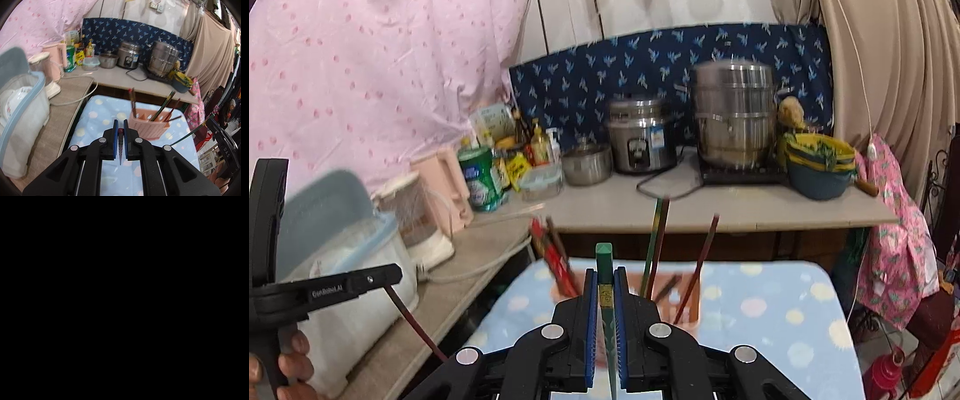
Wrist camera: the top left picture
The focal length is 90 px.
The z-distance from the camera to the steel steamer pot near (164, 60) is 0.71m.
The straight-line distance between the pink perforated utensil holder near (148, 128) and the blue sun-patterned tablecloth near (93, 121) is 0.26m.
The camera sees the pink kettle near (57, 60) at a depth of 0.44m.
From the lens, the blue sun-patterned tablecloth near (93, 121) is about 0.43m away.
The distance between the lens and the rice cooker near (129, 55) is 0.79m.
